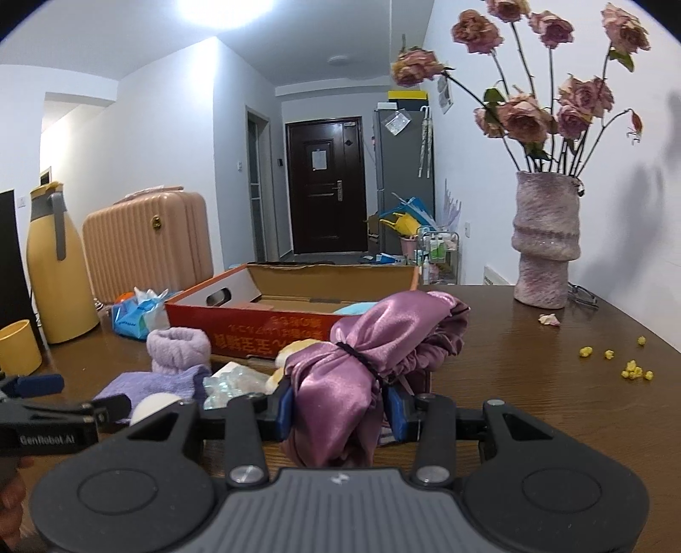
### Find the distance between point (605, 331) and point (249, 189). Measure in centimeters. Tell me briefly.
The real-world distance between point (605, 331) and point (249, 189) is approximately 359.2 cm.

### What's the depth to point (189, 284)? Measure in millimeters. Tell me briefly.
Looking through the camera, point (189, 284) is about 590 mm away.

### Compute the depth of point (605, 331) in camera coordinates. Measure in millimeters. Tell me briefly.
Looking through the camera, point (605, 331) is about 377 mm away.

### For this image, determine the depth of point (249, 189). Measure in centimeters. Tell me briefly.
In camera coordinates, point (249, 189) has a depth of 334.7 cm.

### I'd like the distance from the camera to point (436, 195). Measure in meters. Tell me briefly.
Measured from the camera, point (436, 195) is 2.733 m away.

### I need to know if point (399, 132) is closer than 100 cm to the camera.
No

